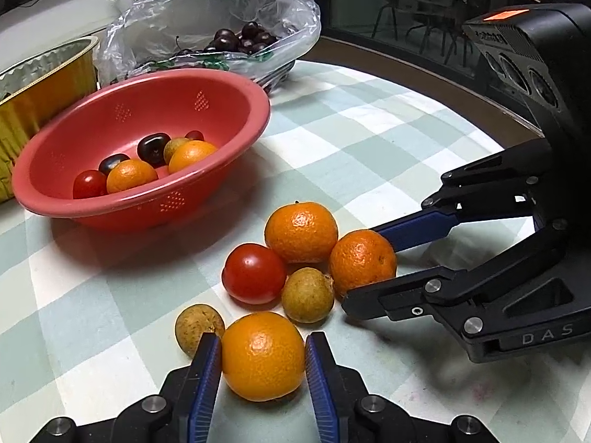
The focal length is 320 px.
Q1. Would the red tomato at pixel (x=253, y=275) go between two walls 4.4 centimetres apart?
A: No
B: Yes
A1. B: Yes

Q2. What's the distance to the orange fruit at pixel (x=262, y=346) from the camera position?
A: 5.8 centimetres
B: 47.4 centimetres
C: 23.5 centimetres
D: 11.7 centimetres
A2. D: 11.7 centimetres

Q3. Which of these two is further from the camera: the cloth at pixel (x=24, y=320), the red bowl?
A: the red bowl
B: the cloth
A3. A: the red bowl

